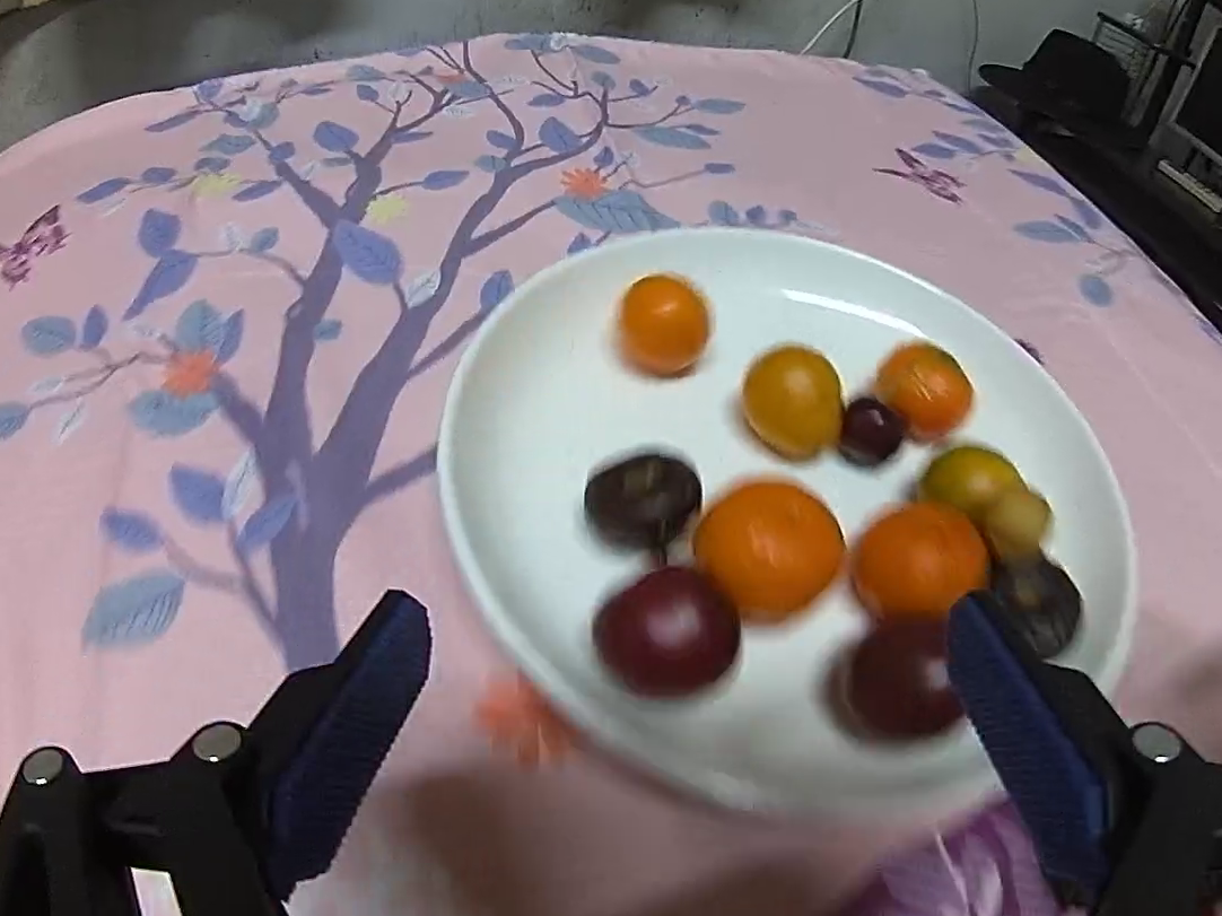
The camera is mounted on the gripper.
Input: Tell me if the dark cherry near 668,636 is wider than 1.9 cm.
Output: Yes
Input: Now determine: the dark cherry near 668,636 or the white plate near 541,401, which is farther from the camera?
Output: The white plate
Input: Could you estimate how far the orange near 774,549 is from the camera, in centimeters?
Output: About 19.0 cm
